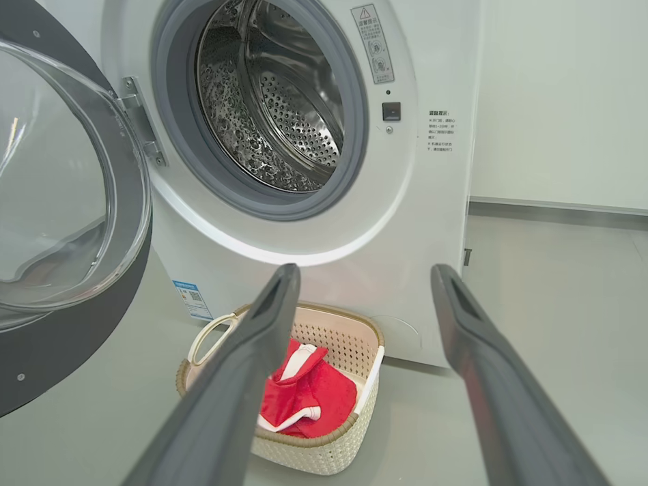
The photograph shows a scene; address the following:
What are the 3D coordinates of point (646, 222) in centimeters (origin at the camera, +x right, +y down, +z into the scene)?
(93.4, -6.4, 87.3)

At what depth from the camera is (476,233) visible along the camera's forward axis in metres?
0.968

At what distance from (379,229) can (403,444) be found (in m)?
0.333

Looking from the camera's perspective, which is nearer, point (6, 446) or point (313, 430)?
point (313, 430)

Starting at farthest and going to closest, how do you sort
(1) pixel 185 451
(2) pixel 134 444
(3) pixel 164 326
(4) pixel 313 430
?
(3) pixel 164 326, (2) pixel 134 444, (4) pixel 313 430, (1) pixel 185 451

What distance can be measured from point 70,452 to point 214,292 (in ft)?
1.147

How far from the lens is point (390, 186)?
436 mm

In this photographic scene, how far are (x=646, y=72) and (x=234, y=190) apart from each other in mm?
912

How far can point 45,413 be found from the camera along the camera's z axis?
2.041ft

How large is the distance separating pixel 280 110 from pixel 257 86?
7.8 cm

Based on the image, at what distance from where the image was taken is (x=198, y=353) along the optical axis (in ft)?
1.735

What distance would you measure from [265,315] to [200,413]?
0.028 meters

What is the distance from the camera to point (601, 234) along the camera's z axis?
0.862 meters

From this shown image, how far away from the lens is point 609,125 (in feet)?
2.476

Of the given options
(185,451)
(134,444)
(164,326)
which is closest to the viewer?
(185,451)

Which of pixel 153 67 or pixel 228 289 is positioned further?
pixel 228 289

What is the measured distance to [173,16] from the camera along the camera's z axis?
1.436 feet

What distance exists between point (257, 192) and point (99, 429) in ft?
1.643

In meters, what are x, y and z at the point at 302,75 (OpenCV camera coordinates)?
(-0.050, -0.384, 0.802)

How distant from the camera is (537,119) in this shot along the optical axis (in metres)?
0.820

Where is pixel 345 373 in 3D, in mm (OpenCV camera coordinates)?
(37, 230, 571)

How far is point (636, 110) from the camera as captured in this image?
71.8cm
